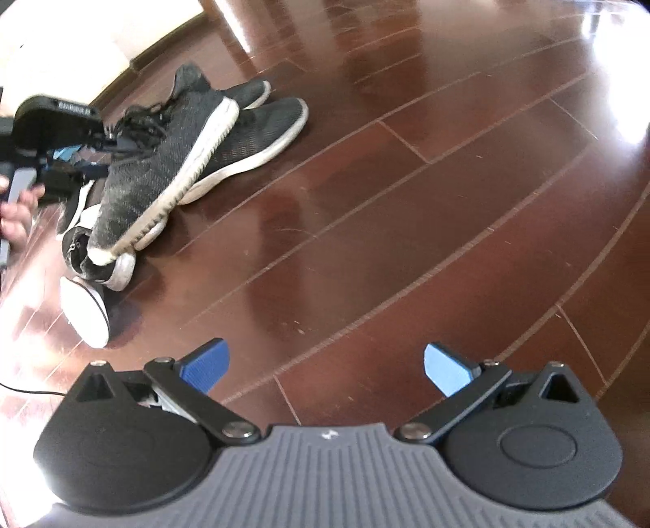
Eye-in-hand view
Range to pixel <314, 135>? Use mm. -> 430 mm
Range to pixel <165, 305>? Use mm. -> 406 mm
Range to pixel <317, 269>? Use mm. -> 352 mm
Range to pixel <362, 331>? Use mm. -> 313 mm
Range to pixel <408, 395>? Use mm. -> 277 mm
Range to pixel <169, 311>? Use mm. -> 399 mm
